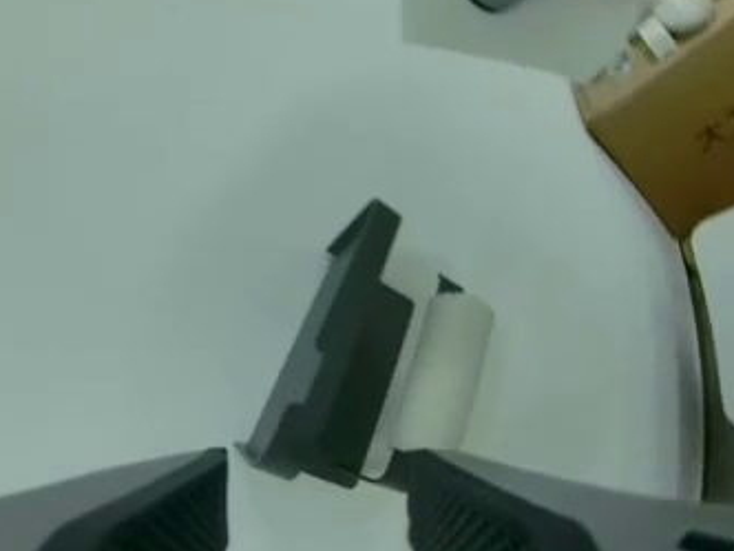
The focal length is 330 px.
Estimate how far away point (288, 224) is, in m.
0.279
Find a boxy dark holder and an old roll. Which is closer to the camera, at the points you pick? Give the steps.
Boxy dark holder: pixel (337, 341), depth ≈ 16.8 cm
Old roll: pixel (447, 368), depth ≈ 18.8 cm
Compare the depths: 16.8 < 18.8
Closer: boxy dark holder
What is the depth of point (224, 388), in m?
0.221
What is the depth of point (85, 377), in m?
0.188
